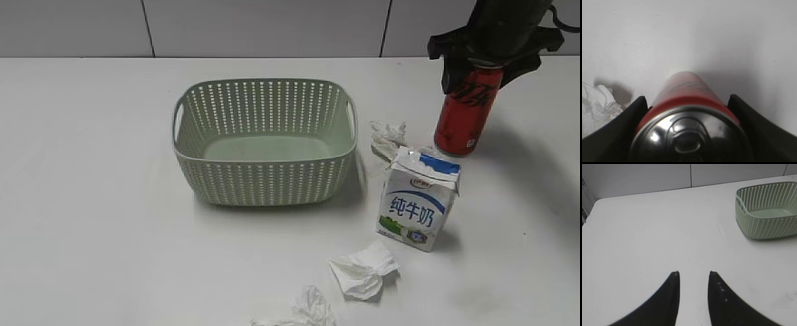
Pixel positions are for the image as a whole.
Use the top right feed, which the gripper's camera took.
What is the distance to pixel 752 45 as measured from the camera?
0.667ft

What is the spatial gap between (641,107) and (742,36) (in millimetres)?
152

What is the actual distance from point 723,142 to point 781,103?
173 mm

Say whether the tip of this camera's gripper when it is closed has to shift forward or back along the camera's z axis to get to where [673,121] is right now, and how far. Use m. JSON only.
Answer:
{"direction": "back", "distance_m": 0.048}

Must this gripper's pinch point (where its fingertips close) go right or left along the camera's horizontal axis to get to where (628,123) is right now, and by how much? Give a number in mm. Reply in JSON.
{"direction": "left", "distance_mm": 30}

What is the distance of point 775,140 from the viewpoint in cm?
6.8

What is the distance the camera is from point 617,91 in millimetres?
204

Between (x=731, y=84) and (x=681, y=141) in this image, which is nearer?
(x=681, y=141)

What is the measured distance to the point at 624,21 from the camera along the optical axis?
0.19 m

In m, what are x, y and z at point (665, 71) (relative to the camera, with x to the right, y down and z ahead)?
(-0.031, -0.004, 0.203)

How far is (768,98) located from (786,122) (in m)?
0.04

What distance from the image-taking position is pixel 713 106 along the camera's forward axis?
76 millimetres

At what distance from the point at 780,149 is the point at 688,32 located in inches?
6.37

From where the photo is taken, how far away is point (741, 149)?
0.08 metres

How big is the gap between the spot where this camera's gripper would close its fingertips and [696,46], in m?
0.10

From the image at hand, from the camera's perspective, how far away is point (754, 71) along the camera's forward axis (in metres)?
0.21

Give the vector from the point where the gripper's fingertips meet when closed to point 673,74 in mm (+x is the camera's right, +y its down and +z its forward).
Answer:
(-19, -26, 83)

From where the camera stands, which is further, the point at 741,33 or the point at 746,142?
the point at 741,33

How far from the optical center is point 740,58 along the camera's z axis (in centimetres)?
20.5

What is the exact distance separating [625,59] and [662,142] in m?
0.15

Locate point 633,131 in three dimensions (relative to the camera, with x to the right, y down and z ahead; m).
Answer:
(-0.030, 0.030, 0.089)

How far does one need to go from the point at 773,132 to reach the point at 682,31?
0.15 m

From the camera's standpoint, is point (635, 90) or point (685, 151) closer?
point (685, 151)

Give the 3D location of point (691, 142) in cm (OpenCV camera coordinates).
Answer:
(0.1, 3.0, 7.3)

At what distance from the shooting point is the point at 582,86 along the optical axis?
175 millimetres
